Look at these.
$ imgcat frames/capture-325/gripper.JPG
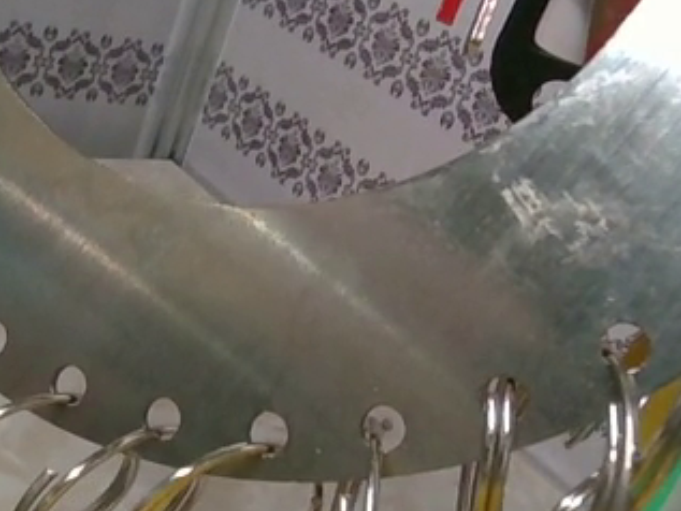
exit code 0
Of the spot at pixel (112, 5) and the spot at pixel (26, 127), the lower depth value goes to the spot at pixel (26, 127).
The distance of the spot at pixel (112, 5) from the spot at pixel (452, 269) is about 803 mm.
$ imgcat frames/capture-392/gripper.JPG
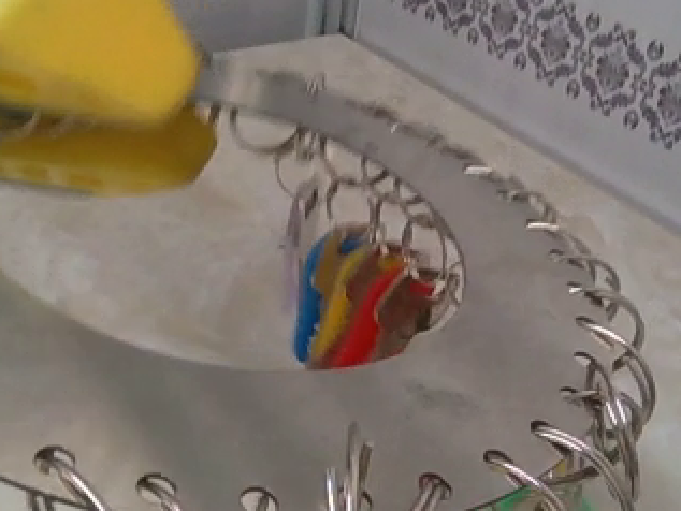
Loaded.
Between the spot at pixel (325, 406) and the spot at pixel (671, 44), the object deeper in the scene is the spot at pixel (671, 44).
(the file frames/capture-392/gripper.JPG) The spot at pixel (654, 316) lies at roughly 517 mm from the camera.
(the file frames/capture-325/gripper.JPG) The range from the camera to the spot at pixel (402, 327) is 81 mm.
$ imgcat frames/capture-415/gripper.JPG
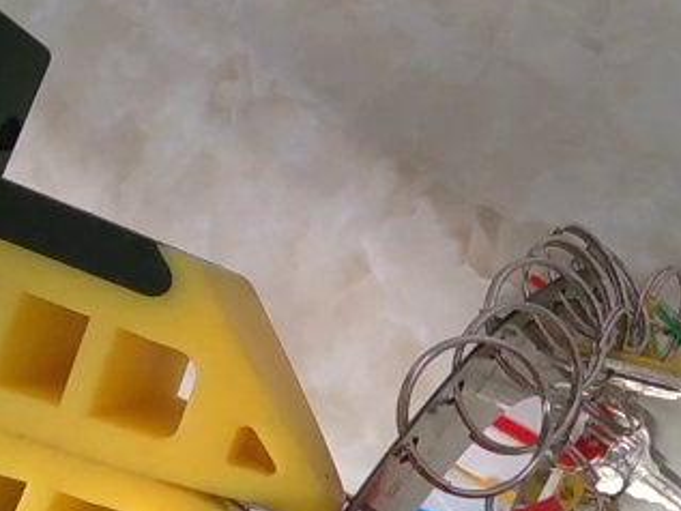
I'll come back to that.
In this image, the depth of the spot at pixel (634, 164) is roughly 268 mm.
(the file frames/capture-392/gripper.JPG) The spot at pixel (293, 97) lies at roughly 199 mm from the camera.
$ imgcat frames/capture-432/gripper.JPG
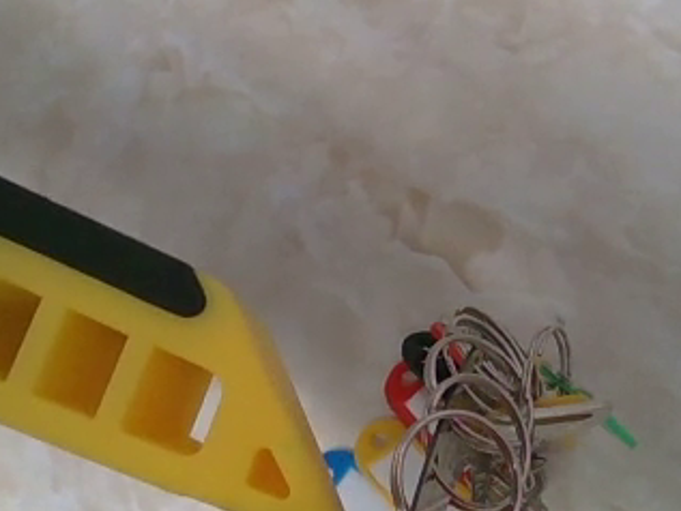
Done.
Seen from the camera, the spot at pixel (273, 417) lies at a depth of 104 mm.
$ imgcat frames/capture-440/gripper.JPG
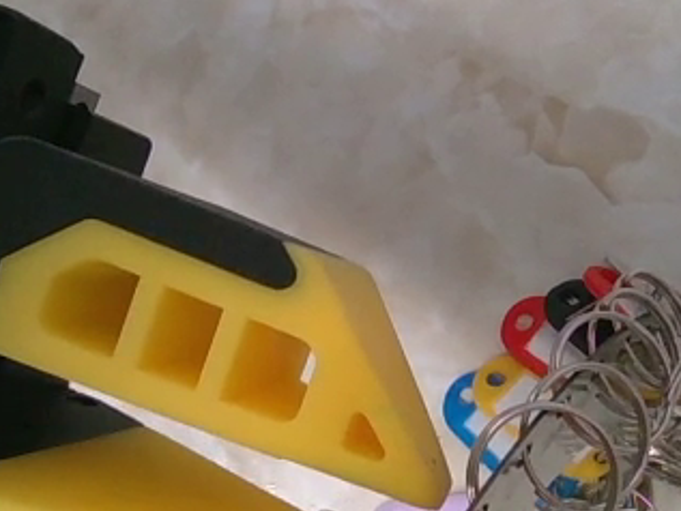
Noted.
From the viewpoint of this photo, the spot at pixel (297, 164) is 324 mm away.
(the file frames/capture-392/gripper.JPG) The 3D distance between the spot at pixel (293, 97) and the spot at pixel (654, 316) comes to 385 mm.
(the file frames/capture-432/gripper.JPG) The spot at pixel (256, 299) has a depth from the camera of 305 mm.
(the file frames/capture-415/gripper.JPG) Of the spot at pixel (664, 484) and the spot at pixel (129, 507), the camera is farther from the spot at pixel (664, 484).
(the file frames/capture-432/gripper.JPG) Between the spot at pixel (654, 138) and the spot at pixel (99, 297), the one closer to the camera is the spot at pixel (99, 297).
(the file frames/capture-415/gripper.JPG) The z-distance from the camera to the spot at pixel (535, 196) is 278 mm.
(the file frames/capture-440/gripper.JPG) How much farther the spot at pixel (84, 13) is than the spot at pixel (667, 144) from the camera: 148 mm.
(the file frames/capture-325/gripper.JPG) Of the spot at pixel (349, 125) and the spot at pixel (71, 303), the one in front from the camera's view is the spot at pixel (71, 303).
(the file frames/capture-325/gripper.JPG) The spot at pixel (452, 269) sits 79 mm from the camera.
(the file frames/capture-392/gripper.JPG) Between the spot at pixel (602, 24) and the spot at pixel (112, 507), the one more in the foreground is the spot at pixel (112, 507).
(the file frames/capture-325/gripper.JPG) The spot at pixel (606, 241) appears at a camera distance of 76 mm.
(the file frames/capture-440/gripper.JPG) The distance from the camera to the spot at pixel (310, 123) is 327 mm.
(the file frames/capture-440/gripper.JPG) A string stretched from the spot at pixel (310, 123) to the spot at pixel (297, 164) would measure 17 mm.
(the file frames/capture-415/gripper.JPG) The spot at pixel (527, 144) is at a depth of 285 mm.
